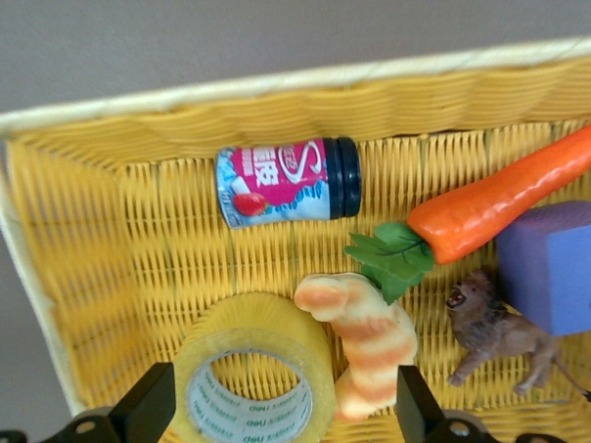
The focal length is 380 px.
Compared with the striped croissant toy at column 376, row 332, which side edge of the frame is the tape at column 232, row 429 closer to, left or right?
left
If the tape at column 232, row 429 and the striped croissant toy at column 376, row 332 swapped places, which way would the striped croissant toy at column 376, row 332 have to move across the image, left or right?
left
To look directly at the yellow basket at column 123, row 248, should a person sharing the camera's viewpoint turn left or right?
left
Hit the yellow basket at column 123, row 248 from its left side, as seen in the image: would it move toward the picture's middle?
yes
